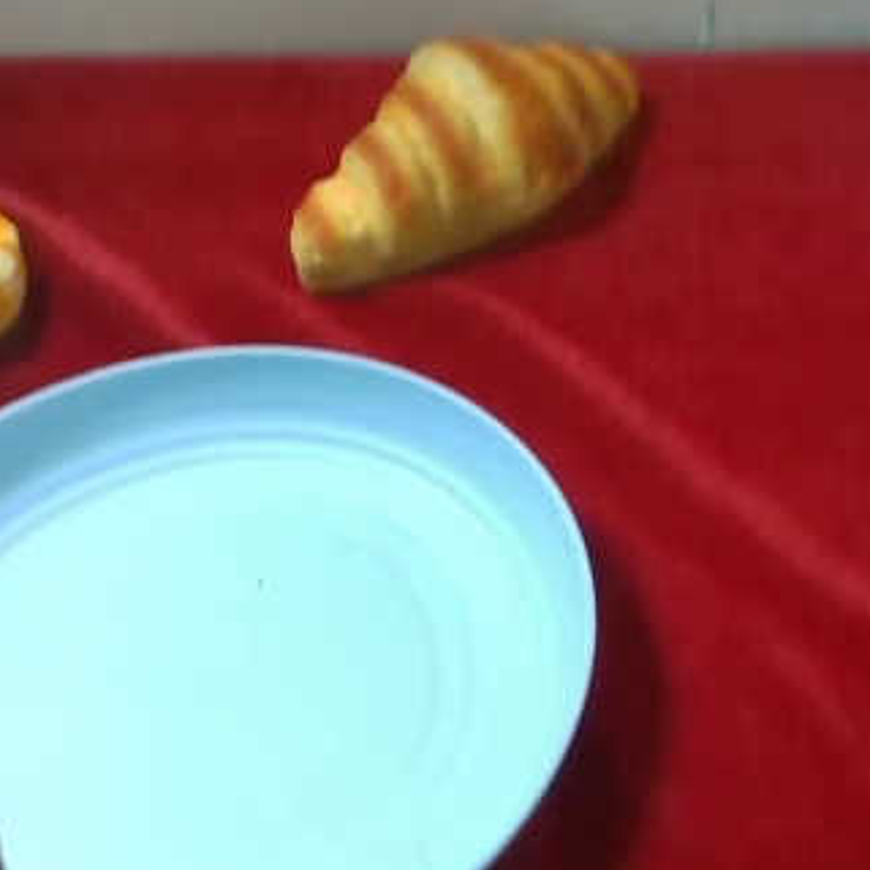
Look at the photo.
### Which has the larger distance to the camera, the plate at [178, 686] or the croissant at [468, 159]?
Of the pair the plate at [178, 686] and the croissant at [468, 159], the one farther out is the croissant.

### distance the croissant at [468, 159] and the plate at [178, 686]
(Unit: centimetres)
The direct distance between the croissant at [468, 159] and the plate at [178, 686] works out to 21.5 centimetres.

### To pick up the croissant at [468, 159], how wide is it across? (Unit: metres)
A gripper closing on the croissant at [468, 159] needs an opening of about 0.076 metres.

